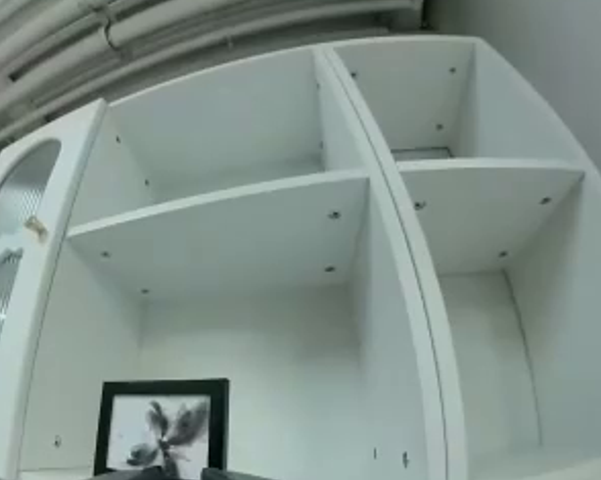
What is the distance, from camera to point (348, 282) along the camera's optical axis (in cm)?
53.5

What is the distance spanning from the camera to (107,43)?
0.899 m

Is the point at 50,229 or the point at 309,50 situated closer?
the point at 50,229

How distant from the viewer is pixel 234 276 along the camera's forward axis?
0.485 metres

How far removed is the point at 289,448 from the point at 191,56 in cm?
129.5

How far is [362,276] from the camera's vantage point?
1.425 feet

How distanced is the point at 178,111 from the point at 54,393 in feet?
1.777

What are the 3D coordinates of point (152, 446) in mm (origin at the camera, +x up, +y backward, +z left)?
(-200, -231, 134)

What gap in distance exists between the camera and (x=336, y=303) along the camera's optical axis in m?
0.522

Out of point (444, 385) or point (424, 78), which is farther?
point (424, 78)

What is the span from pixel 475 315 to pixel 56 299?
63.1cm

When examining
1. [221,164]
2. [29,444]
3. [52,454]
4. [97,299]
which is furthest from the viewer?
[221,164]

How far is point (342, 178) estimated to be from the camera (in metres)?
0.355

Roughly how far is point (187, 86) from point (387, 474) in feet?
2.168

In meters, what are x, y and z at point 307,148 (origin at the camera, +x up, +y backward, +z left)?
(0.195, -0.695, -0.020)

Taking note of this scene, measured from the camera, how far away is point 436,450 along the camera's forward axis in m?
0.203

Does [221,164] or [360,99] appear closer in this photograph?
[360,99]

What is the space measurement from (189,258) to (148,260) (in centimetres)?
6.2

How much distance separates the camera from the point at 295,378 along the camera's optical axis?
453 millimetres

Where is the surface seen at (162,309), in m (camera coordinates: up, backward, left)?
(-0.124, -0.525, 0.252)

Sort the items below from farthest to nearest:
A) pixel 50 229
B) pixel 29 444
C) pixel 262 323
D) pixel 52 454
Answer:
pixel 262 323 > pixel 50 229 > pixel 52 454 > pixel 29 444

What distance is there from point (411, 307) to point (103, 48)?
4.023ft

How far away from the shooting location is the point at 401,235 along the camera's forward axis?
0.309m
